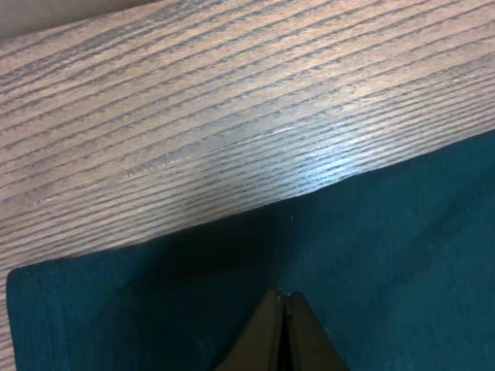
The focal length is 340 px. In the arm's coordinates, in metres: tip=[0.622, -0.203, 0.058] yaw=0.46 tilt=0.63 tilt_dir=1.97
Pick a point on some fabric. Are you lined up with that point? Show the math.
Fabric: at (443, 254)
Spot straight below the gripper: (277, 281)
Offset right in the picture ~ 0.078 m
Offset up in the picture ~ 0.013 m
Picture right, in the arm's axes = (cos(yaw), sin(yaw)) = (cos(0.46), sin(0.46)) = (0.896, 0.444)
Picture up, in the arm's axes = (-sin(yaw), cos(yaw)) = (-0.444, 0.896)
Move = offset right * picture right + offset up * picture up = 0.078 * (0.896, 0.444) + 0.013 * (-0.444, 0.896) = (0.064, 0.046) m
Target = tip + move = (0.622, -0.203) + (0.064, 0.046) = (0.686, -0.157) m
Distance to move = sqrt(0.064**2 + 0.046**2) = 0.079 m
Lined up (within 0.02 m)? 0.079 >= 0.02, so no
